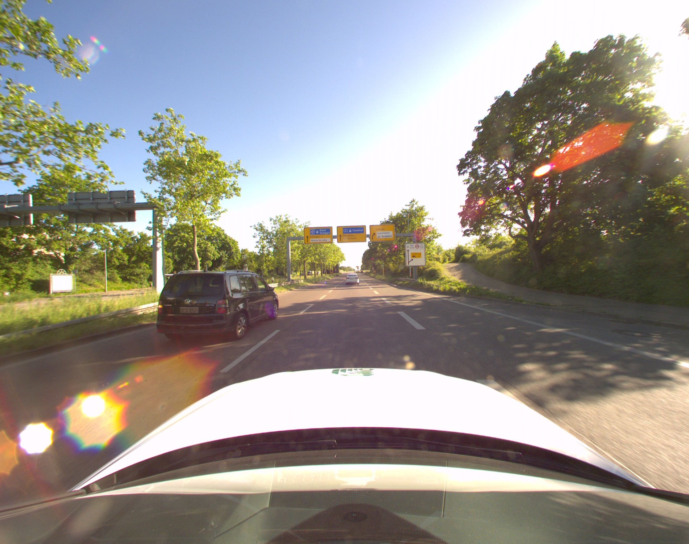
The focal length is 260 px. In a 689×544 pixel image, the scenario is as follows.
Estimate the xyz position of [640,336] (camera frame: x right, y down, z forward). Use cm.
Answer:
(678, 151, 601)

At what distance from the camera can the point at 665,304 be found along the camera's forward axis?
938 cm

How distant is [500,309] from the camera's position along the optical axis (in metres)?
10.5

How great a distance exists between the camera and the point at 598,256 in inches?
500

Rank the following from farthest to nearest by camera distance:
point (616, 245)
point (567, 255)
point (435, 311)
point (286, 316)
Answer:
point (567, 255) > point (616, 245) > point (435, 311) > point (286, 316)

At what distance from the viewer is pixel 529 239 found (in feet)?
55.9

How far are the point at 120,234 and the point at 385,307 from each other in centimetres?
4704

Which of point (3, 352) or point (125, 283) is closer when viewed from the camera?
point (3, 352)

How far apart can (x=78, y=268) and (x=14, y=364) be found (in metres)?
44.1

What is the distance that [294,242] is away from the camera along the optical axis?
126ft

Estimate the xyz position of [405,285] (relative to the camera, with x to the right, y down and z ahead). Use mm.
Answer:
(6057, 1604, 27953)

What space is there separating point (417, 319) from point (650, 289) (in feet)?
31.3

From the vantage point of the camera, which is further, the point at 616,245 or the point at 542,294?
the point at 542,294

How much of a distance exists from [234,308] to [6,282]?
135ft

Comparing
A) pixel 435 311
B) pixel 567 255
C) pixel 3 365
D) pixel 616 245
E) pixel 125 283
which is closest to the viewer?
pixel 3 365

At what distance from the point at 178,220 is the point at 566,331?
1980 centimetres

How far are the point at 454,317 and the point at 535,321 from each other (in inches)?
91.9

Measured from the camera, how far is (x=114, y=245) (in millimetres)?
42369

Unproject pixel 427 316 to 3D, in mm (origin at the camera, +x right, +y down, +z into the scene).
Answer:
(2740, 1592, 9028)

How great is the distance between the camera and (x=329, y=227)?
101 ft

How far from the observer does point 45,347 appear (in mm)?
5128

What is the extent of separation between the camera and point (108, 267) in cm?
3969
